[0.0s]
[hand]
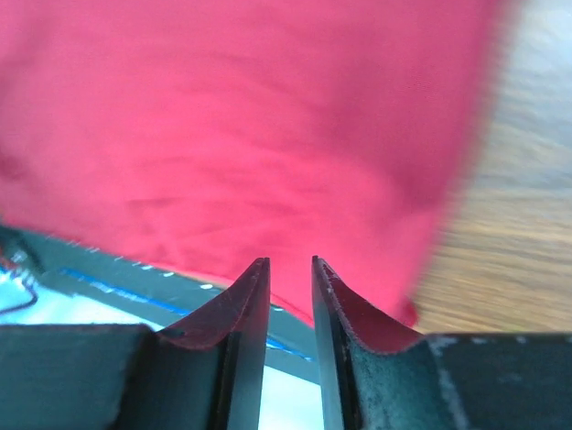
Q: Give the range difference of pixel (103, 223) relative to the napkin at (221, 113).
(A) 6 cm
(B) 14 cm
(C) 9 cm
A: (B)
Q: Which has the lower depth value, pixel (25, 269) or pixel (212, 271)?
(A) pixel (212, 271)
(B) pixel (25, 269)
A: (A)
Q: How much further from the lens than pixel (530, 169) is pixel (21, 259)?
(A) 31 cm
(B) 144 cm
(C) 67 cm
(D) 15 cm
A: (A)
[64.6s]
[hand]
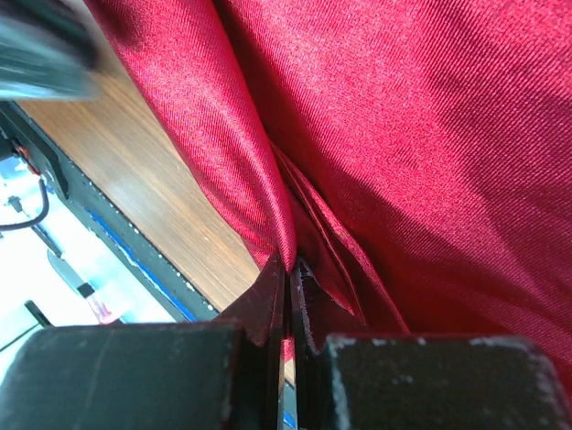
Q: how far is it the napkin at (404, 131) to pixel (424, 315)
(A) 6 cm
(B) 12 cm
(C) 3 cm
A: (A)
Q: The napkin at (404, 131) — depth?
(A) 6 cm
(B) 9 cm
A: (B)
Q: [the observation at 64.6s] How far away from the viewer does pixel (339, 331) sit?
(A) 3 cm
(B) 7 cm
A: (B)
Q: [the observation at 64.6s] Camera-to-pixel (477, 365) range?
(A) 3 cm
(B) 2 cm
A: (A)
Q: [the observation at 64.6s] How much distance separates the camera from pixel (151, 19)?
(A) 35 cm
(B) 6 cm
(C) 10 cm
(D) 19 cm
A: (C)
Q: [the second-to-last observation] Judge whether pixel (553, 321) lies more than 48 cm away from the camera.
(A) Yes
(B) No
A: (B)
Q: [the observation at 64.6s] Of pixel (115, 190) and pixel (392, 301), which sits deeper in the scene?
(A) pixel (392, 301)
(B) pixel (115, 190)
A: (B)
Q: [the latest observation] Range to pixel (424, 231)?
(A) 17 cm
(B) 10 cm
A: (B)
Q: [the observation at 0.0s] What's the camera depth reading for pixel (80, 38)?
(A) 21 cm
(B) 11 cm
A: (A)
